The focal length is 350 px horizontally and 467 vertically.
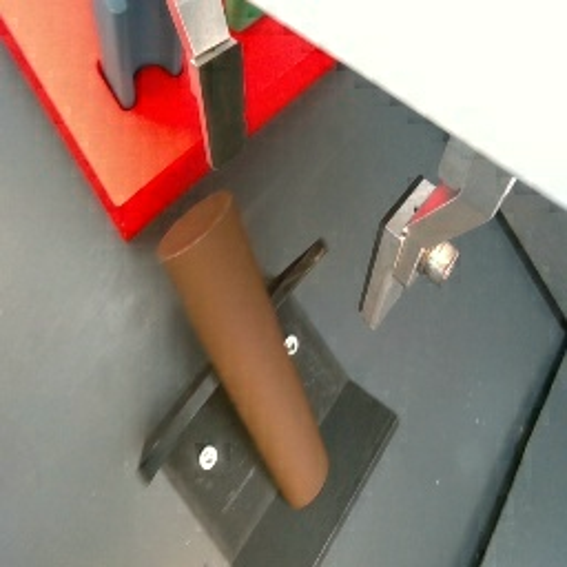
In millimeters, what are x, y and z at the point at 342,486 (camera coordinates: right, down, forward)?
(40, 94, 212)

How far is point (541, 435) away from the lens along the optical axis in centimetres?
29.3

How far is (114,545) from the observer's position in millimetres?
195

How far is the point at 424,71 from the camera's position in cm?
6.6

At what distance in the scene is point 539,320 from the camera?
0.334 m

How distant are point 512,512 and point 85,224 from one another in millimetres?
352

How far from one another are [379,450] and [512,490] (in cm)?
14.6

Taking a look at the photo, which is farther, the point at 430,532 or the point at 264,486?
the point at 430,532

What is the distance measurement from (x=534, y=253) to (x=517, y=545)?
19.5 centimetres

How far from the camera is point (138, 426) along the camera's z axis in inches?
8.23

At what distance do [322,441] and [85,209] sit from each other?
0.186m

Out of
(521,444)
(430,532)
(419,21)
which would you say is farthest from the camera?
(521,444)

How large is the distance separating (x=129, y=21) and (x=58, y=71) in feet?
0.178

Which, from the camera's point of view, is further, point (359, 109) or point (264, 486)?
point (359, 109)

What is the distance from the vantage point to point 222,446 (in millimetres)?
216

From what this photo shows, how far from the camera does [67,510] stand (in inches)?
7.52

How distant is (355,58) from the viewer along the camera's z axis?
73mm

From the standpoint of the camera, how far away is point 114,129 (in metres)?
0.181

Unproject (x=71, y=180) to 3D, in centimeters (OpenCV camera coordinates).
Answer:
(-13.0, -4.9, 21.8)

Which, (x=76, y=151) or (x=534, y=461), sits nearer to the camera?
(x=76, y=151)

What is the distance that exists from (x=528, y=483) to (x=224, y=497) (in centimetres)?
24.5

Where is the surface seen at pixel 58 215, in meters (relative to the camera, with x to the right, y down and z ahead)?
(-0.135, -0.031, 0.212)

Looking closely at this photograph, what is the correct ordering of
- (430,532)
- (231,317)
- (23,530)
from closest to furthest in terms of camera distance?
1. (231,317)
2. (23,530)
3. (430,532)
